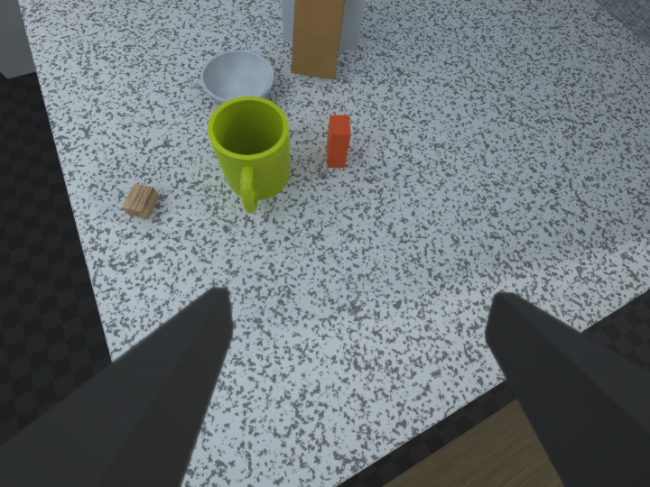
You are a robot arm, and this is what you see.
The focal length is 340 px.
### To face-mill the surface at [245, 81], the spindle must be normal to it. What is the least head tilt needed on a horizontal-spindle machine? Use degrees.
90

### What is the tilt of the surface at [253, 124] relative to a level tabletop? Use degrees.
89

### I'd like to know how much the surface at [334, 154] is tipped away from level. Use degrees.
90

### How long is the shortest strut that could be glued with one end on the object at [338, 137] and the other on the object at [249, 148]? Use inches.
1.6

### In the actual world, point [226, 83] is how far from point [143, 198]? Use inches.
7.0

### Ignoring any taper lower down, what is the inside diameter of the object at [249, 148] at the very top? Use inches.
2.4

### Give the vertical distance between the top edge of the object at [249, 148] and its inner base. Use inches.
2.6

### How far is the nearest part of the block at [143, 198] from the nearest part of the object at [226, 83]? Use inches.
4.8

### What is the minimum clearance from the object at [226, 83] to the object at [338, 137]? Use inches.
3.5

